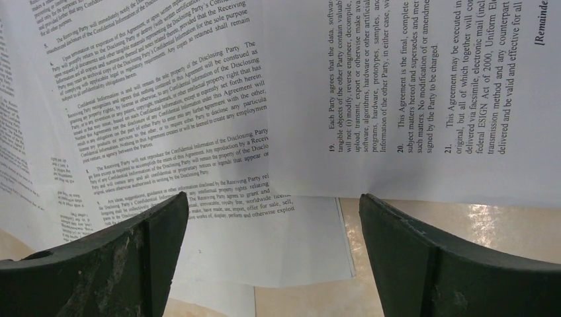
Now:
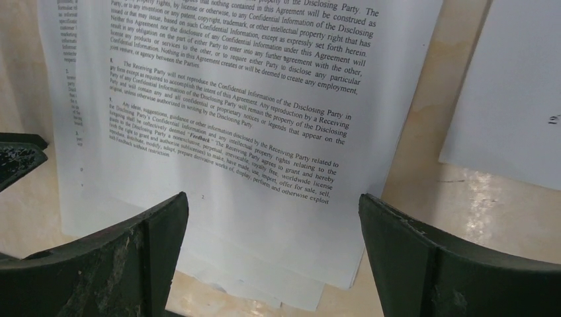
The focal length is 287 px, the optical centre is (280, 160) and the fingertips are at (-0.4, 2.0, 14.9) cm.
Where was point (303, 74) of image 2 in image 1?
[223, 112]
